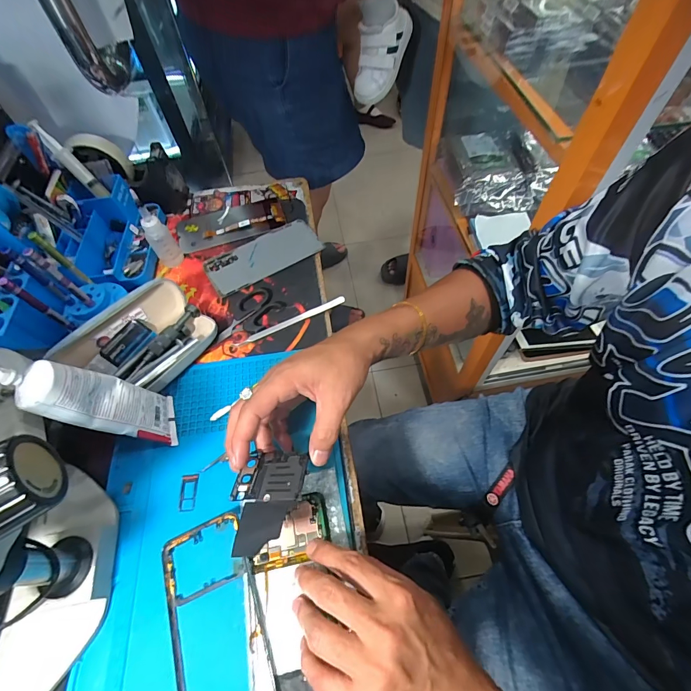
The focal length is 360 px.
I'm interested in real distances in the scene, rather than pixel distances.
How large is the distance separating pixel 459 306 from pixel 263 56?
537mm

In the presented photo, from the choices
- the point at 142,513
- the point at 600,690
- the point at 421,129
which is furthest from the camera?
the point at 421,129

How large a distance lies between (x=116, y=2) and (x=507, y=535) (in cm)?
81.5

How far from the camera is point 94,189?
49.6cm

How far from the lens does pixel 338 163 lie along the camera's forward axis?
30.32 inches

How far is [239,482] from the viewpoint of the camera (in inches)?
11.93

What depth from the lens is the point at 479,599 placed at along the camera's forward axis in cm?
48.6

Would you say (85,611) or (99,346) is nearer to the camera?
(85,611)

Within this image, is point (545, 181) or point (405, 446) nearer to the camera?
point (405, 446)

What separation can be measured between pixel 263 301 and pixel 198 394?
13.8 centimetres

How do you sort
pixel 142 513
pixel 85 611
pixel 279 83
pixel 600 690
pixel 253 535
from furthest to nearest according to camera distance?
pixel 279 83 > pixel 600 690 > pixel 142 513 > pixel 85 611 > pixel 253 535

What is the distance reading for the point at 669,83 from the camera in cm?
30.2

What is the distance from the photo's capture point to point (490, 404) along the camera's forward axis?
54.8 cm

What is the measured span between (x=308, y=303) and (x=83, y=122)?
1.457 feet

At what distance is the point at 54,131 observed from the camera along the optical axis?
0.55m

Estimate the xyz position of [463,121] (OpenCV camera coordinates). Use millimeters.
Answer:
(265, -502, 817)

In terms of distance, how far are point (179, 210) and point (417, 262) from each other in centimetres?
65.4

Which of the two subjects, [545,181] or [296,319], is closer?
[296,319]

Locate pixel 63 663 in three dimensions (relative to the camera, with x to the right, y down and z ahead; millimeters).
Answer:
(-221, 250, 286)

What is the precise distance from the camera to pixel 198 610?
30.4cm

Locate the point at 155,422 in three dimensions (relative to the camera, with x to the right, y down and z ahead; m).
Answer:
(-0.186, 0.076, 0.359)

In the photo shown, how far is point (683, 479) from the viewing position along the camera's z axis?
0.26 metres

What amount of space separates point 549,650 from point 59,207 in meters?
0.79
